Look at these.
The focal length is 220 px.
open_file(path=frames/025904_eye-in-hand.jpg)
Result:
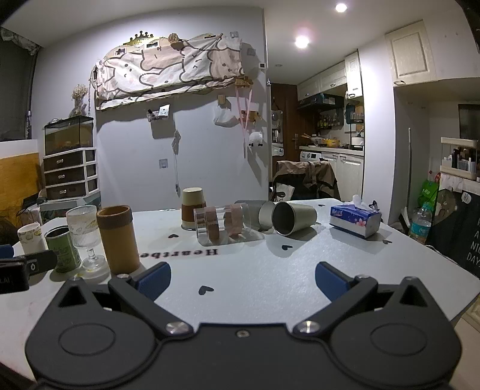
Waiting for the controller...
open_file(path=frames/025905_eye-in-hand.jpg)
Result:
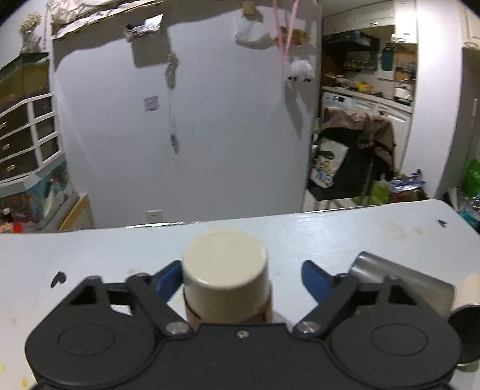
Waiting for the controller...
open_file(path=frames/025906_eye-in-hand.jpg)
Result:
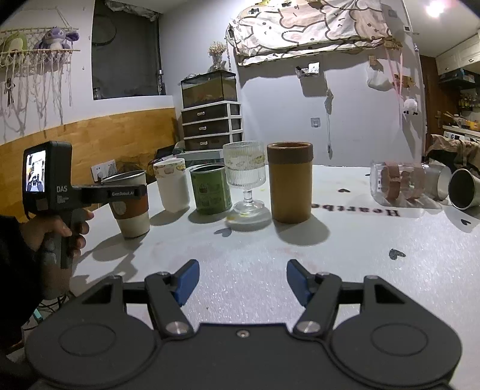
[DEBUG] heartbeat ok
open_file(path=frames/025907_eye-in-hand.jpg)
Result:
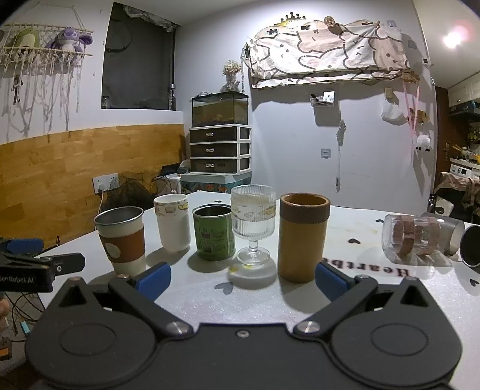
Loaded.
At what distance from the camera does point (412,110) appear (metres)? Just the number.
0.9
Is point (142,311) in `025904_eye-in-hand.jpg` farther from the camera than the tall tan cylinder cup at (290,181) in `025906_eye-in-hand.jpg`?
no
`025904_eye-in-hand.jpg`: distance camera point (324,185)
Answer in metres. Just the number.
1.4
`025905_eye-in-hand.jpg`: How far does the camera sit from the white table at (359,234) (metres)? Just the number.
0.3
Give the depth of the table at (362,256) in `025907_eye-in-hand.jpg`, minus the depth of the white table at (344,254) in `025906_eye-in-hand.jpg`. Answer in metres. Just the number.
0.1
